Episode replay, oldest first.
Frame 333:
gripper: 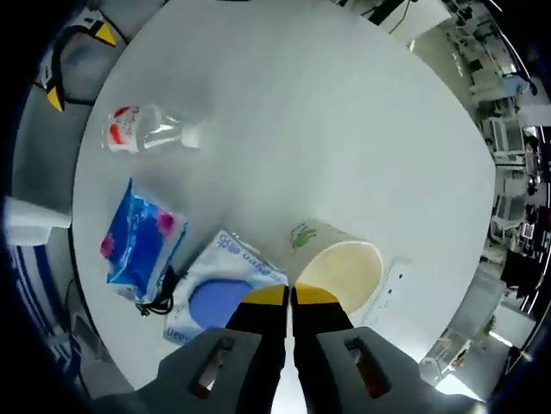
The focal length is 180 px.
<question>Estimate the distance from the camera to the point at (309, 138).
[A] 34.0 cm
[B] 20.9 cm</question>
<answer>B</answer>
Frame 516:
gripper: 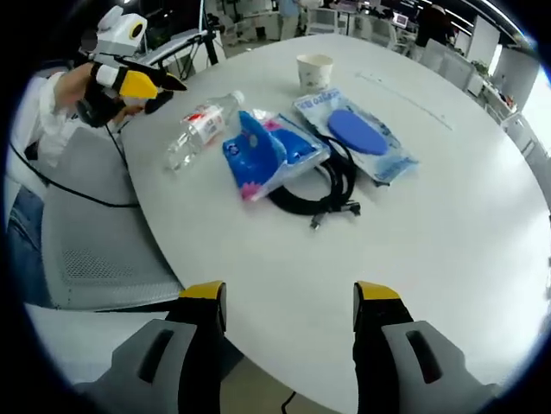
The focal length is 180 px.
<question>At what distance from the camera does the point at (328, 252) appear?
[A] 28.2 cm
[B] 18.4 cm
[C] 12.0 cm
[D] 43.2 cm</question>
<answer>B</answer>
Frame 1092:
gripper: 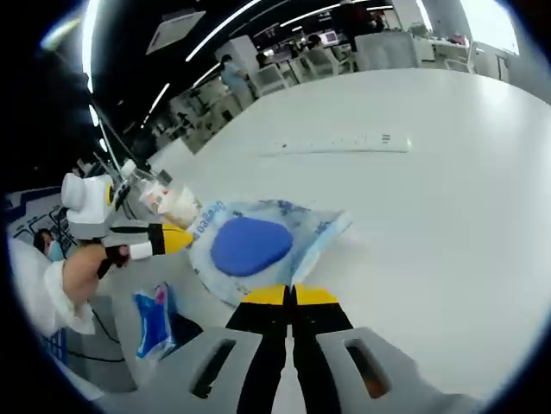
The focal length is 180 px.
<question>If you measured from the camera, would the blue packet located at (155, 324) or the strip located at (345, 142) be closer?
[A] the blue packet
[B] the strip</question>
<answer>A</answer>
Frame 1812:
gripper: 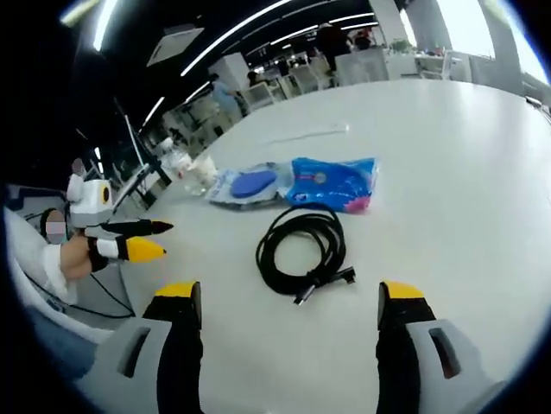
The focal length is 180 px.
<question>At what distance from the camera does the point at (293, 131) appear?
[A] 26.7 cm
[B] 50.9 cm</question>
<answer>B</answer>
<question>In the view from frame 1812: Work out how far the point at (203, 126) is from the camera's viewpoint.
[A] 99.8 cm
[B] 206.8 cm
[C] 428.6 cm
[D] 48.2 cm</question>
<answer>C</answer>
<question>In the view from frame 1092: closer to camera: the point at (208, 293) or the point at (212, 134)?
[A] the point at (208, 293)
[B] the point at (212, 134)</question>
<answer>A</answer>
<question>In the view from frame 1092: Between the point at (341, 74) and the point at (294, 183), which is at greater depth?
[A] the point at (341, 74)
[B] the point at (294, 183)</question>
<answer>A</answer>
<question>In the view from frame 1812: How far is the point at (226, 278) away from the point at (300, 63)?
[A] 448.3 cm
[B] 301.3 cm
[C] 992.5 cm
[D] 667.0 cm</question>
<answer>B</answer>
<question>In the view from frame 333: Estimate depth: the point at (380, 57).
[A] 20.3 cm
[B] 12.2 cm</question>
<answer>A</answer>
